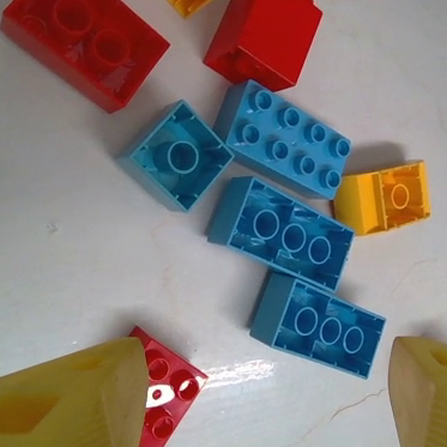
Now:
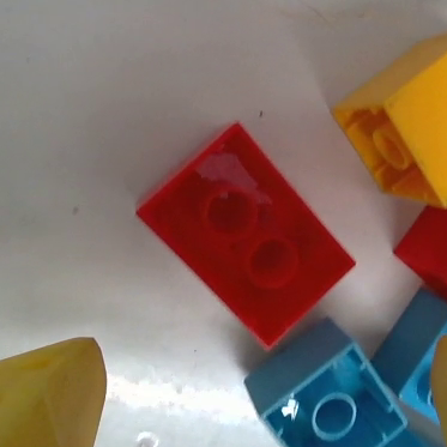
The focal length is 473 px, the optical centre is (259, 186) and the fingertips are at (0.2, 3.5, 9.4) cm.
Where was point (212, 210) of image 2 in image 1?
[59, 12]
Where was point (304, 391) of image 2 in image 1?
[156, 139]
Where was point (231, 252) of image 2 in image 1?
[81, 41]
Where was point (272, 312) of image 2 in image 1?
[121, 82]
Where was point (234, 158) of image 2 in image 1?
out of view
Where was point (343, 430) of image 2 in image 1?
[192, 167]
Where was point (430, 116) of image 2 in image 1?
out of view
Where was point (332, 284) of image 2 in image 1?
[158, 58]
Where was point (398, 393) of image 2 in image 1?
[225, 140]
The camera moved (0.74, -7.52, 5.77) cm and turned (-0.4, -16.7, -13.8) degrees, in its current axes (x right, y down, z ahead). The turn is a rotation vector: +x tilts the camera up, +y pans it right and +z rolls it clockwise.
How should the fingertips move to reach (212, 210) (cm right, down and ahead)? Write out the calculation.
Match in image 1: (59, 12)
Lens distortion: small
Without the rotation = (59, 12) rotated by (0.4, 16.7, 13.8) degrees = (249, -5)
Parallax in y = -5 - 210 = -215 px
Pixels from centre = -5 - 186 = -191 px
Depth = (focal length · move down - pixels from centre · move ahead) / parallax = (473 · (-7.52) - (-191) · 5.77) / (-215) = (-3556.96 - (-1102.07)) / (-215) = -2454.89 / (-215) = 11.4 cm
Right of the camera = (x - centre x) · depth / focal length = (212 - 259) · 11.4 / 473 = -1.1 cm
Down from the camera = (y - centre y) · depth / focal length = (210 - 186) · 11.4 / 473 = 0.6 cm
Offset = (right, down, depth) - fingertips = (-1.1, 0.6, 11.4) - (0.2, 3.5, 9.4) = (-1.3, -2.9, 2.0) cm
Between the fingers? no
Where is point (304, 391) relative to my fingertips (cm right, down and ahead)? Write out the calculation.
Match in image 1: (156, 139)
Lens distortion: small
Without the rotation = (156, 139) rotated by (0.4, 16.7, 13.8) degrees = (309, 130)
Parallax in y = 130 - 391 = -261 px
Pixels from centre = 130 - 186 = -56 px
Depth = (focal length · move down - pixels from centre · move ahead) / parallax = (473 · (-7.52) - (-56) · 5.77) / (-261) = (-3556.96 - (-323.12)) / (-261) = -3233.84 / (-261) = 12.4 cm
Right of the camera = (x - centre x) · depth / focal length = (304 - 259) · 12.4 / 473 = 1.2 cm
Down from the camera = (y - centre y) · depth / focal length = (391 - 186) · 12.4 / 473 = 5.4 cm
Offset = (right, down, depth) - fingertips = (1.2, 5.4, 12.4) - (0.2, 3.5, 9.4) = (1.0, 1.9, 3.0) cm
Between the fingers? no
